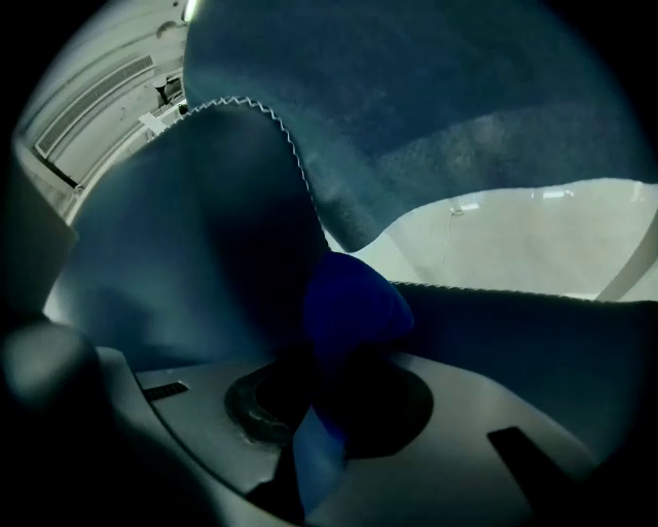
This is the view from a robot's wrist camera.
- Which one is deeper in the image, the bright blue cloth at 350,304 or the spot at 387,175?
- The spot at 387,175
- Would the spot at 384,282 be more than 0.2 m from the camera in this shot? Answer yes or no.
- No
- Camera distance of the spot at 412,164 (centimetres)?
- 11.6 cm
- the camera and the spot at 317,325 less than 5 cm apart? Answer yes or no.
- No
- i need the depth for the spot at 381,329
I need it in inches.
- 3.7 in
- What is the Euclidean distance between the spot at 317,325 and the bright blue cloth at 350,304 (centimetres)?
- 2.6 cm
